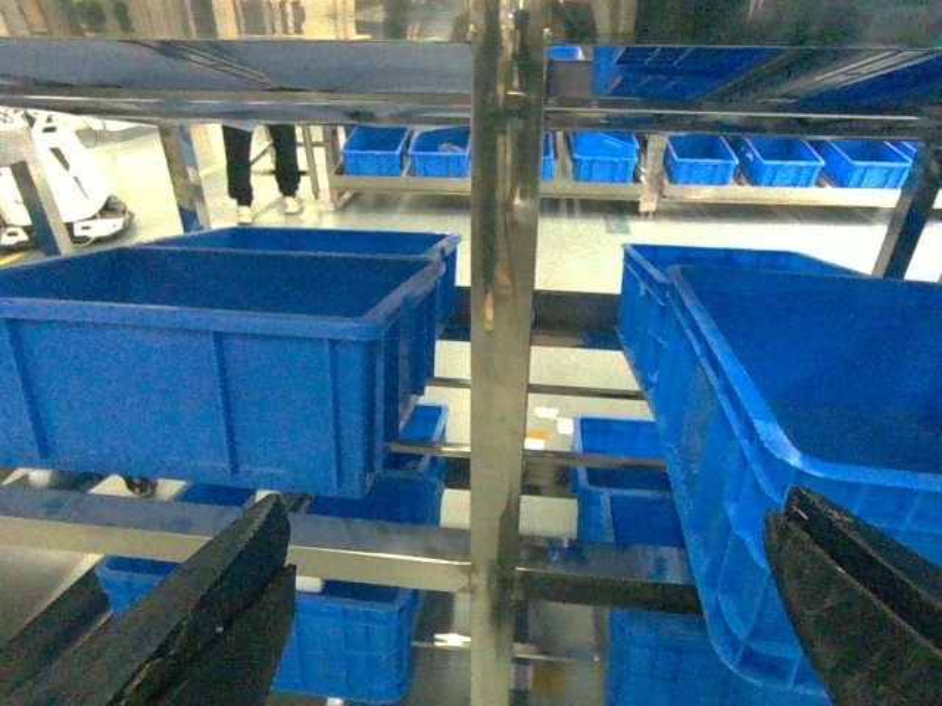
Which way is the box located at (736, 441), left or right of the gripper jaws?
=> It's right for the box located at (736, 441).
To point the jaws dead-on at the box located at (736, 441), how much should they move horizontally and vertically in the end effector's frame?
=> It's 153 millimetres to the right and 165 millimetres down in the gripper's frame.
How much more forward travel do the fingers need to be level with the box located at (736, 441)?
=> 230 millimetres more.
